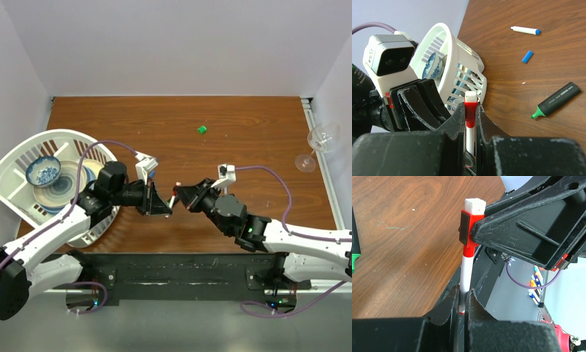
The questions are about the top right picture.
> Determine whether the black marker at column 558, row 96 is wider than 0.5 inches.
yes
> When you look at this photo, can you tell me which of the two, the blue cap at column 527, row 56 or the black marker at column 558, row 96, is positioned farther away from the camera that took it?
the blue cap
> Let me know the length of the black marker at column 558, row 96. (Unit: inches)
3.9 inches
